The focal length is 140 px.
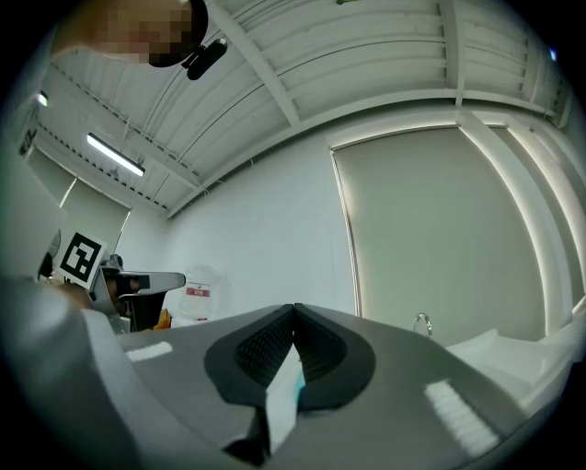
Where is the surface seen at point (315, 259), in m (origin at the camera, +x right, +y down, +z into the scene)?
(0.136, 0.145, 0.809)

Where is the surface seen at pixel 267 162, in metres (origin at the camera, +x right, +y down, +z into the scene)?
(-0.312, -0.875, 1.558)

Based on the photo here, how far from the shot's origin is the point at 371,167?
103.8 centimetres

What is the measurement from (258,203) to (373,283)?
114.4 centimetres

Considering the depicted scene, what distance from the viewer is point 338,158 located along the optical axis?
1.248m

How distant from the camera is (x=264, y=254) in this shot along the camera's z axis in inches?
39.80

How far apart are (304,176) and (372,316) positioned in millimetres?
1138

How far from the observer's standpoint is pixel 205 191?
2185 millimetres

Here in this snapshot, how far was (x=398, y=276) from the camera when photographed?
2.237 feet

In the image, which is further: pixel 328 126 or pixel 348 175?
pixel 328 126

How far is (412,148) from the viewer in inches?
35.31

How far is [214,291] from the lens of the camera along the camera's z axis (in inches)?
42.82

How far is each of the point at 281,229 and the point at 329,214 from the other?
36.4 centimetres

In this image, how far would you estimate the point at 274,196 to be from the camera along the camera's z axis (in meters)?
1.222

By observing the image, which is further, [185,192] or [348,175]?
[185,192]

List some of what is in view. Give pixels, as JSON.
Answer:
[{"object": "faucet", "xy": [421, 323]}]

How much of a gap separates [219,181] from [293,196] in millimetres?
1600

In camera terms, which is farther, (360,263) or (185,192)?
(185,192)
